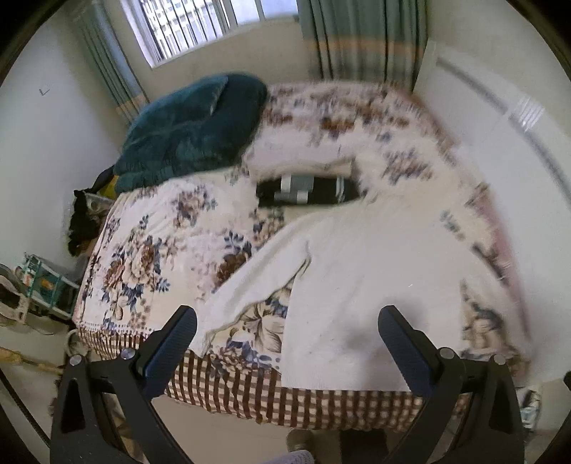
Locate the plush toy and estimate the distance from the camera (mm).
No plush toy in view, so I can't say.
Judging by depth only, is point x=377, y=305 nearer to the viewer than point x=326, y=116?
Yes
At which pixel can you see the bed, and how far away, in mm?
x=285, y=403, 401 millimeters
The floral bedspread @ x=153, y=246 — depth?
717 millimeters
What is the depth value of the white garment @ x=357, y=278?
531 millimeters
